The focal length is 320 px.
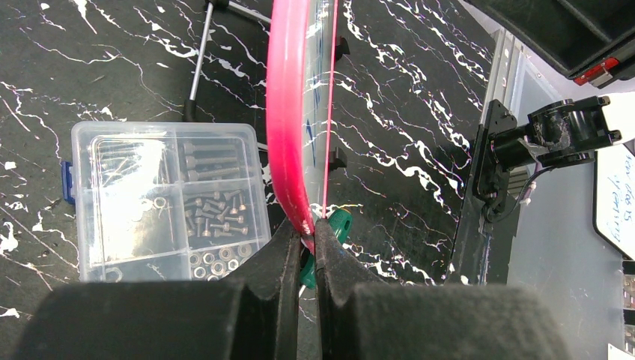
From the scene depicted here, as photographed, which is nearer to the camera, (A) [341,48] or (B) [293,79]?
(B) [293,79]

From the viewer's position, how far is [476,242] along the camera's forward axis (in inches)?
18.46

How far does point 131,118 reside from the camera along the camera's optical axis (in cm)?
27.6

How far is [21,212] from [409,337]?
29.4 centimetres

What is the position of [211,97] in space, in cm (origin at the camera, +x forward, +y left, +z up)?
(31.6, 9.8, 8.4)

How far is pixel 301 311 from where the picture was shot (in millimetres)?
317

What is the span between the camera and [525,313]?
0.031m

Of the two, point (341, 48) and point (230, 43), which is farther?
point (341, 48)

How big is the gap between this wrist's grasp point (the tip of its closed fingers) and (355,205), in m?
0.231

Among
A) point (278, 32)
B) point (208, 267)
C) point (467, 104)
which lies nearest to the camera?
point (278, 32)

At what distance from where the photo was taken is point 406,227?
40.6 centimetres

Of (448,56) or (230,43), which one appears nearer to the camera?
(230,43)

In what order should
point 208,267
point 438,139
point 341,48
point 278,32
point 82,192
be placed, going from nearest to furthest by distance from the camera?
point 278,32 < point 82,192 < point 208,267 < point 341,48 < point 438,139

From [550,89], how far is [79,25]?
840mm

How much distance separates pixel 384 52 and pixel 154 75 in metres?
0.307

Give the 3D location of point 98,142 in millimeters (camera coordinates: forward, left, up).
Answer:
(219, 146, 28)

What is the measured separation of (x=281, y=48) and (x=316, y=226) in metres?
0.066

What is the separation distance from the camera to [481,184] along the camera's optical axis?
0.488 m

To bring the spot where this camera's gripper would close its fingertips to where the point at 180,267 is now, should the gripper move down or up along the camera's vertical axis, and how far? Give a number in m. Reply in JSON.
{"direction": "down", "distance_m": 0.043}

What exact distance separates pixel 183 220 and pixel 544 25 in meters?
0.258

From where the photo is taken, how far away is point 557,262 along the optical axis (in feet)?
1.863

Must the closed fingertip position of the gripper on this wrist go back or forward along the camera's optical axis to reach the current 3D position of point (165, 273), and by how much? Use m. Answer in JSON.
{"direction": "forward", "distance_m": 0.077}

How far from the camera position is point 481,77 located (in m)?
0.570

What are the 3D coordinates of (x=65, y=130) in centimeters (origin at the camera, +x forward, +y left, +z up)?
(25.1, 19.4, 4.2)

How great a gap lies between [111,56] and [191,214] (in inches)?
6.38

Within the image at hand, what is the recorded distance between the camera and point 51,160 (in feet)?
0.797

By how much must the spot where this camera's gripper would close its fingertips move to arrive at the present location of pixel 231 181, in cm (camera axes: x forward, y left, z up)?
(11.2, 6.2, 1.9)
